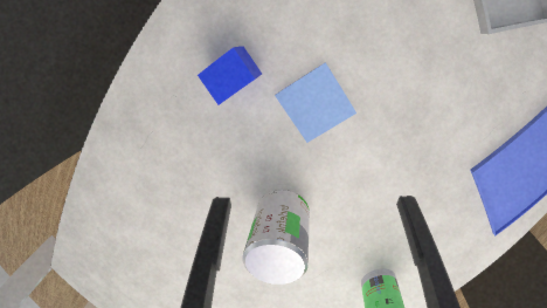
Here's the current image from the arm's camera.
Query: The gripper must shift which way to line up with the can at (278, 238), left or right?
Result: left
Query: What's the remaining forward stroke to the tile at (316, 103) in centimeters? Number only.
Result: 20.9
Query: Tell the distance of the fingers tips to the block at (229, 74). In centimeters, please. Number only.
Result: 20.5
